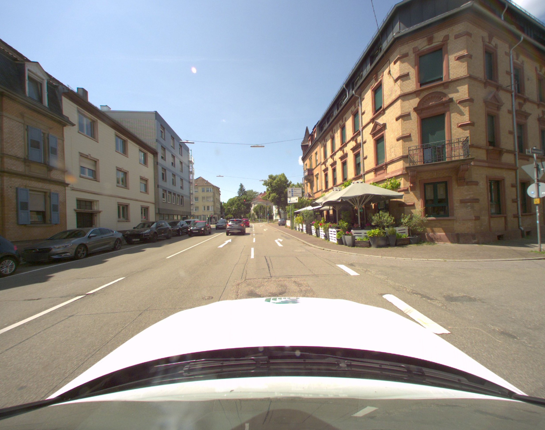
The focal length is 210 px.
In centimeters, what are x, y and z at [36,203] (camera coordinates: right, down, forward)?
(-1293, -63, 1212)

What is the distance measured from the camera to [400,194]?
11.1m

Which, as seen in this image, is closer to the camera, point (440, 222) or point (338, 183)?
point (440, 222)

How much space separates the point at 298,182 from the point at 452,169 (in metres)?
56.0

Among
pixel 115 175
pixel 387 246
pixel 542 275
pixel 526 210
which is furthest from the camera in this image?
pixel 115 175

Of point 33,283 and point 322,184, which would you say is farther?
point 322,184

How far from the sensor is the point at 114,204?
18458 millimetres

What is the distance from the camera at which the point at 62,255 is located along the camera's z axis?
9251 mm

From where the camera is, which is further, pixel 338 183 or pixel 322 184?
pixel 322 184

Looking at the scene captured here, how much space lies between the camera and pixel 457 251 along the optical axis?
28.3ft

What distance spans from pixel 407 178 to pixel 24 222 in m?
20.2

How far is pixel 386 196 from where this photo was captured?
12824mm

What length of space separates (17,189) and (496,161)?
24.4 m

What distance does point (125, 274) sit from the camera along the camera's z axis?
621 cm

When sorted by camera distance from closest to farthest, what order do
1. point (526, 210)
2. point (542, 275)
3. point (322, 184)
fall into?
point (542, 275), point (526, 210), point (322, 184)

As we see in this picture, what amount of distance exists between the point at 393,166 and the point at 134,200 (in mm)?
22702

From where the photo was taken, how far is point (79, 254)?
9.75 metres

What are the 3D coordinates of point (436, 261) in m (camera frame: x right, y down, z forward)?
(5.69, 1.59, 7.20)

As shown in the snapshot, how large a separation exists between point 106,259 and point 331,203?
41.6 ft

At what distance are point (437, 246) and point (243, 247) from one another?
9.35m

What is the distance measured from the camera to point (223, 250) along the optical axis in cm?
1042

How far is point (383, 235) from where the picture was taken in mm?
10533

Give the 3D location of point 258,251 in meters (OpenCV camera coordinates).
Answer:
(-0.63, 1.69, 10.08)
